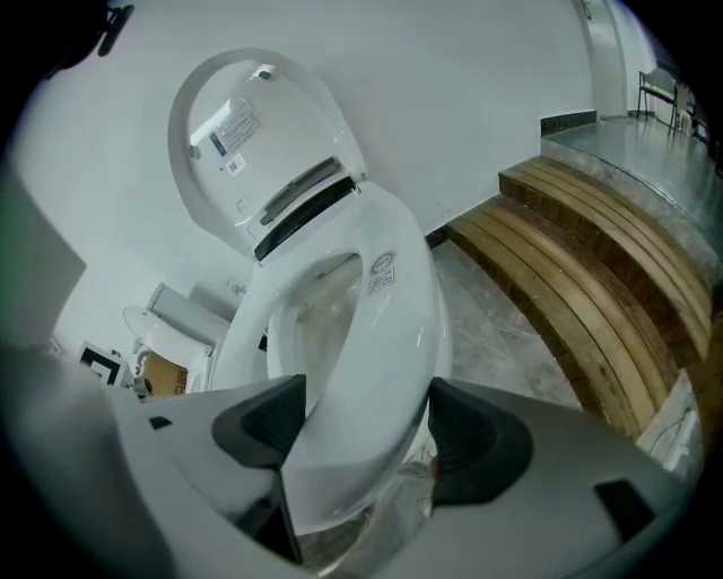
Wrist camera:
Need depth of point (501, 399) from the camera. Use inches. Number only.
2
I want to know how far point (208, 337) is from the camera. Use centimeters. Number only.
58
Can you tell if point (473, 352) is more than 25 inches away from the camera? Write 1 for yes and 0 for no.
0
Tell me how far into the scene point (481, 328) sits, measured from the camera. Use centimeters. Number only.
50
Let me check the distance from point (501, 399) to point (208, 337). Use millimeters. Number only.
912
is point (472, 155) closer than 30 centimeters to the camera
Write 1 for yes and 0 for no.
0
